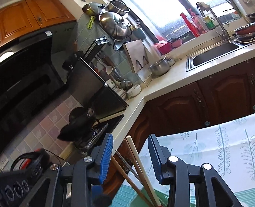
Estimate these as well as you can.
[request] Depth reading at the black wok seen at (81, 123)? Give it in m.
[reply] Approx. 0.556 m
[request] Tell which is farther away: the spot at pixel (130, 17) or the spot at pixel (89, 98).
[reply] The spot at pixel (130, 17)
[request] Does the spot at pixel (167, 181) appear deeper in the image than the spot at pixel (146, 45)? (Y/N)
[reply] N
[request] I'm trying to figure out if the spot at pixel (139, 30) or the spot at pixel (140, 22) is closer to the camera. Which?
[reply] The spot at pixel (139, 30)
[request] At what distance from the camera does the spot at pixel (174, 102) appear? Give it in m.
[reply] Approx. 0.593 m
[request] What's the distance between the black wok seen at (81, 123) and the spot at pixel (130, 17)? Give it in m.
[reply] Approx. 1.052 m
